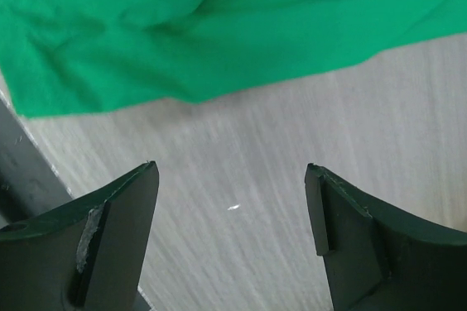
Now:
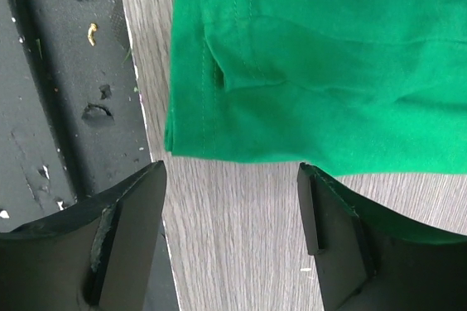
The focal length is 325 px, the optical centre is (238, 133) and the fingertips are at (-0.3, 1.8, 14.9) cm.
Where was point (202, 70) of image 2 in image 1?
[20, 37]
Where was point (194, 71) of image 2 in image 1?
[12, 39]
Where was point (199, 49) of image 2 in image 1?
[7, 20]
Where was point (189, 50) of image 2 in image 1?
out of view
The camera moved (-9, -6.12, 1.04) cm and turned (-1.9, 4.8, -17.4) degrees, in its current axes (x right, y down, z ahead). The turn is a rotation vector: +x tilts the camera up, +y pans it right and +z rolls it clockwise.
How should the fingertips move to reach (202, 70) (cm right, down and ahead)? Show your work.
Same point in image 1: (20, 37)
Lens distortion: small
With the camera's turn undone = (20, 37) rotated by (1.9, -4.8, 17.4) degrees = (19, -51)
Parallax in x = 19 − 202 = -183 px
Pixels from centre = 19 − 238 = -219 px
Depth = (focal length × move right − pixels from centre × move ahead) ÷ parallax = (325 × (-9) − (-219) × 1.04) ÷ (-183) = (-2925 − (-227.76)) ÷ (-183) = -2697.24 ÷ (-183) = 14.7 cm
Right of the camera = (x − centre x) × depth ÷ focal length = (202 − 238) × 14.7 ÷ 325 = -1.6 cm
Down from the camera = (y − centre y) × depth ÷ focal length = (70 − 133) × 14.7 ÷ 325 = -2.8 cm
From the fingertips = (right, down, depth) − fingertips = (-1.6, -2.8, 14.7) − (-0.3, 1.8, 14.9) = (-1.3, -4.6, -0.2) cm
Would closing now pinch that exact spot? no
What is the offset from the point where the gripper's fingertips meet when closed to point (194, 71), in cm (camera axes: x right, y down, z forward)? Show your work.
Same point in image 1: (12, 39)
Lens distortion: small
With the camera's turn undone = (12, 39) rotated by (1.9, -4.8, 17.4) degrees = (10, -52)
Parallax in x = 10 − 194 = -184 px
Pixels from centre = 10 − 238 = -228 px
Depth = (focal length × move right − pixels from centre × move ahead) ÷ parallax = (325 × (-9) − (-228) × 1.04) ÷ (-184) = (-2925 − (-237.12)) ÷ (-184) = -2687.88 ÷ (-184) = 14.6 cm
Right of the camera = (x − centre x) × depth ÷ focal length = (194 − 238) × 14.6 ÷ 325 = -2.0 cm
Down from the camera = (y − centre y) × depth ÷ focal length = (71 − 133) × 14.6 ÷ 325 = -2.8 cm
From the fingertips = (right, down, depth) − fingertips = (-2.0, -2.8, 14.6) − (-0.3, 1.8, 14.9) = (-1.7, -4.6, -0.3) cm
Would closing now pinch that exact spot? no
